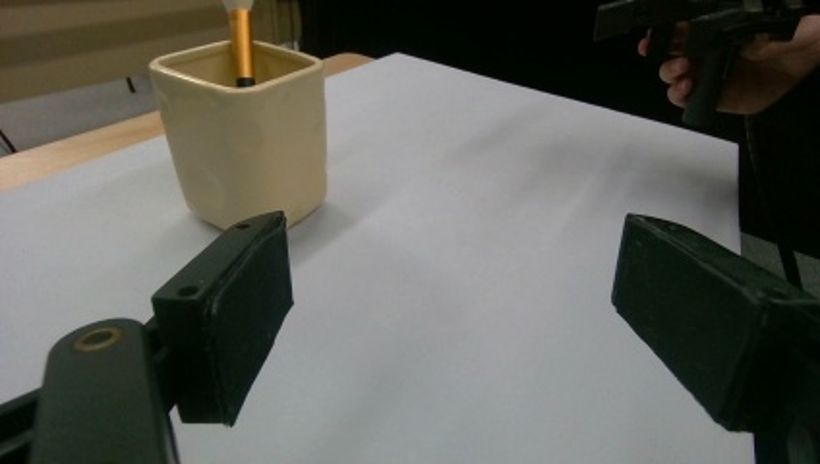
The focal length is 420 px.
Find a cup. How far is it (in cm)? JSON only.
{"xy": [246, 134], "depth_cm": 23.8}
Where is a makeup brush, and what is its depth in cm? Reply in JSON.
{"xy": [242, 35], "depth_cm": 28.4}
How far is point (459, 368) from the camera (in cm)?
23.2
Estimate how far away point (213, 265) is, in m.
0.069
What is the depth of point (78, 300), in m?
0.244
